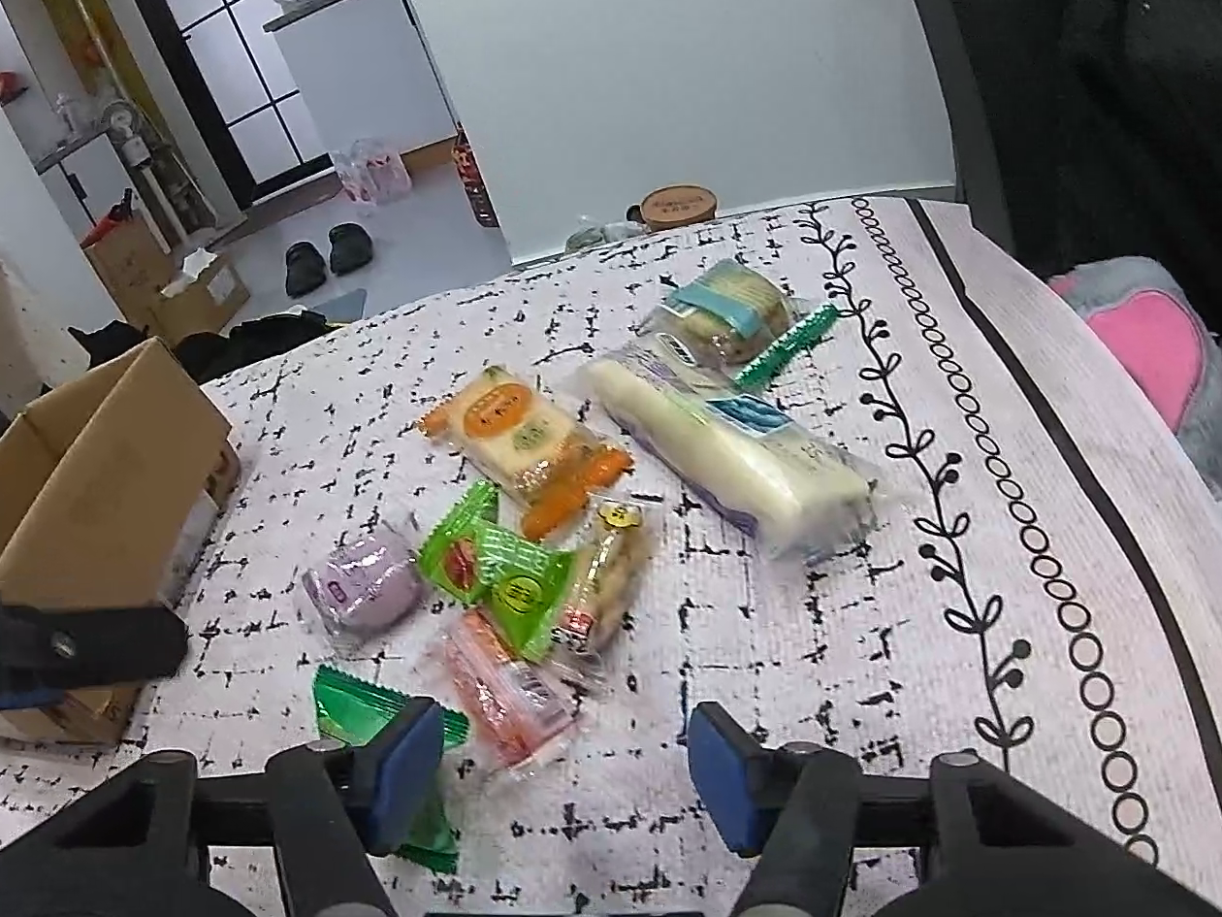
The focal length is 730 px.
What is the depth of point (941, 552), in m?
0.199
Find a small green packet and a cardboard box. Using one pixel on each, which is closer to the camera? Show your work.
Small green packet: at (445, 559), depth ≈ 25.6 cm
Cardboard box: at (133, 265), depth ≈ 170.3 cm
Compare the depths: 25.6 < 170.3
Closer to the camera: small green packet
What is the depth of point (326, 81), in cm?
207.2
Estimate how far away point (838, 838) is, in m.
0.070
